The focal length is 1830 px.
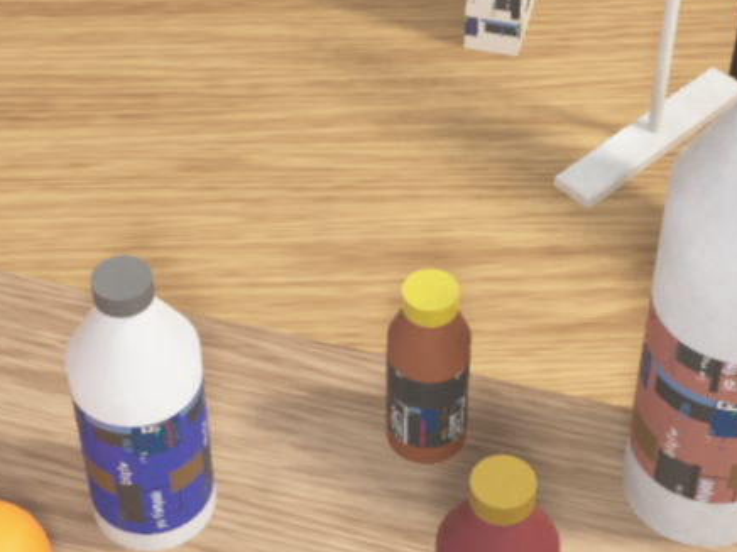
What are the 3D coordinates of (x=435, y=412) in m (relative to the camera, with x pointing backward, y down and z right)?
(-1.003, 0.075, 0.037)

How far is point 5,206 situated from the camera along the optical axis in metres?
1.180

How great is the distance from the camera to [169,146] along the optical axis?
1218 millimetres

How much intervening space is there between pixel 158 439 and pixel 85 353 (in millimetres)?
60

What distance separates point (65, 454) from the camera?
104.3 centimetres

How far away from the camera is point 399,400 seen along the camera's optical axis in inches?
39.56

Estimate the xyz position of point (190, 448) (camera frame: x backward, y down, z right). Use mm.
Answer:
(-952, 90, -93)

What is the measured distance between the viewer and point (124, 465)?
37.10 inches

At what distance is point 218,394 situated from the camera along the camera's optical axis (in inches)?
42.23

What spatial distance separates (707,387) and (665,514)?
0.114m

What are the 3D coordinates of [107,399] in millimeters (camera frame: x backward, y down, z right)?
(-906, 61, -129)

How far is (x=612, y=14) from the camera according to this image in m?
1.312

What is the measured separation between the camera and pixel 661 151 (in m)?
1.203

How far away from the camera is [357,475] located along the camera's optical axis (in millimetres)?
1032
